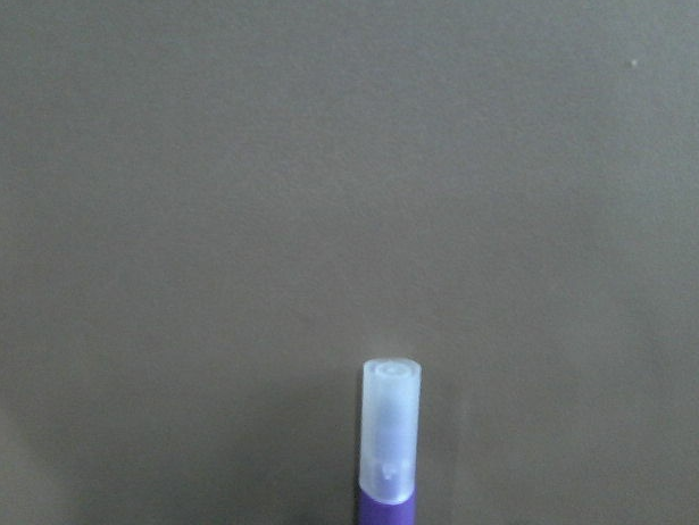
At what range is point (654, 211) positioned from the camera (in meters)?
0.146

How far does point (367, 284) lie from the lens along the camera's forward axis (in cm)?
14.5

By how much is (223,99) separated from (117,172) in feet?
0.110

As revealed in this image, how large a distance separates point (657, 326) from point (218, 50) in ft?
0.468

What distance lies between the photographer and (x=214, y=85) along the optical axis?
0.437 ft

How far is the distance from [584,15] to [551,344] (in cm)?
8.9

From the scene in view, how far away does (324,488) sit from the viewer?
0.156m

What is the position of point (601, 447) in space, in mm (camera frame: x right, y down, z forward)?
(76, 55, 158)

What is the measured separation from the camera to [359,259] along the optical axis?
0.471ft

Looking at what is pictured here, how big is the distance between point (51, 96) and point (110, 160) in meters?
0.021

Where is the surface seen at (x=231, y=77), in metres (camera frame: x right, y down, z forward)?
(-0.030, -0.047, 0.133)

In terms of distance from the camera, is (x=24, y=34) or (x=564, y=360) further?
(x=564, y=360)

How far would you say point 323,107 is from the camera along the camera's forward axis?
13.6 centimetres

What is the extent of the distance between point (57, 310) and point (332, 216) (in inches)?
3.10

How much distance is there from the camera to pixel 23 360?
0.471ft

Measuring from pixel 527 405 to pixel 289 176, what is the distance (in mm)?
95

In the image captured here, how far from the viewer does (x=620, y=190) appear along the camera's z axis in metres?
0.144

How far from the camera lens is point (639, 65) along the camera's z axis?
0.453ft

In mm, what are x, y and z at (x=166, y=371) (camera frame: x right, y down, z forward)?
(-51, 30, 146)
